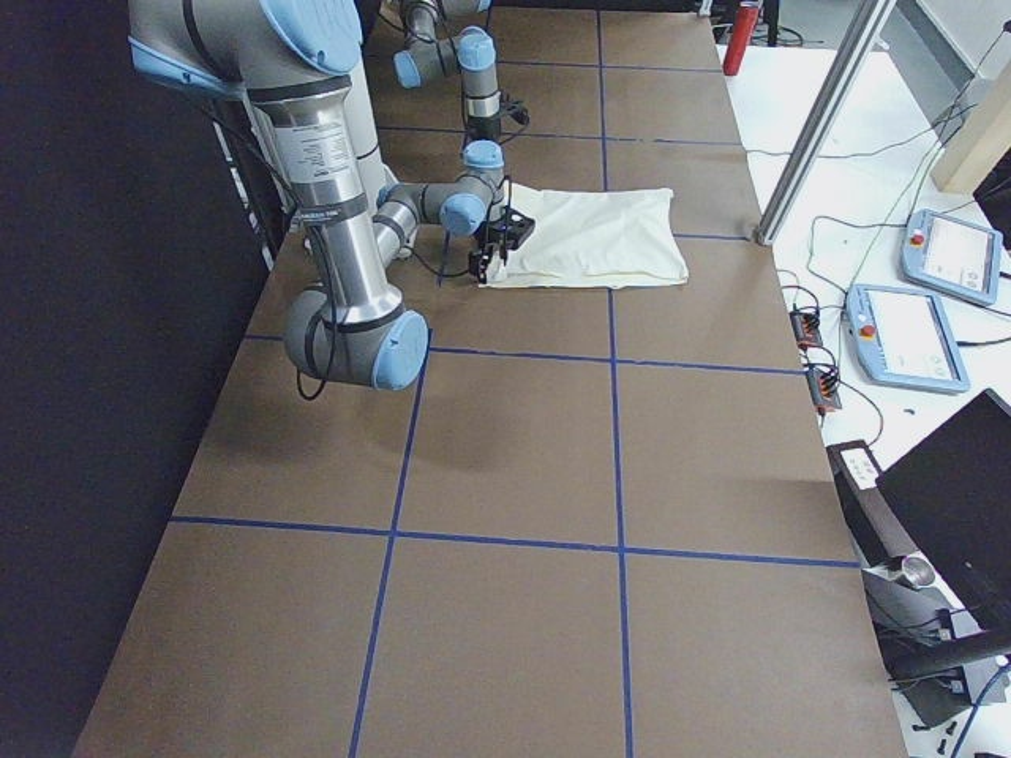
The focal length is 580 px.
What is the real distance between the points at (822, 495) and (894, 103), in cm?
166.7
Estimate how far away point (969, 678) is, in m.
0.95
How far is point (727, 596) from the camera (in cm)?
96.1
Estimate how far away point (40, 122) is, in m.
0.74
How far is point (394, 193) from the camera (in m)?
1.12
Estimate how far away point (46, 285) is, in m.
0.77
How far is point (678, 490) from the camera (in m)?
1.07
